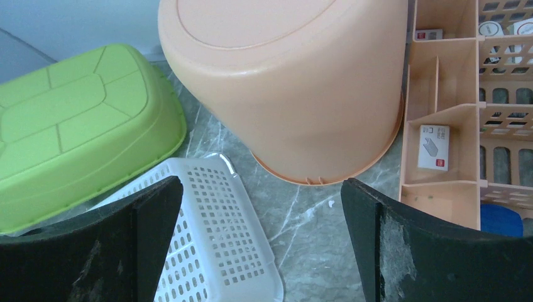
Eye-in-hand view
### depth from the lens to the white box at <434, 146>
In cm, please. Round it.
Estimated at 31 centimetres.

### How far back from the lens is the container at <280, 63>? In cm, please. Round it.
Maybe 17 centimetres.

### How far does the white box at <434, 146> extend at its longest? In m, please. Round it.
0.05 metres end to end.

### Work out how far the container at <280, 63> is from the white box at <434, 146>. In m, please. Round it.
Close to 0.23 metres.

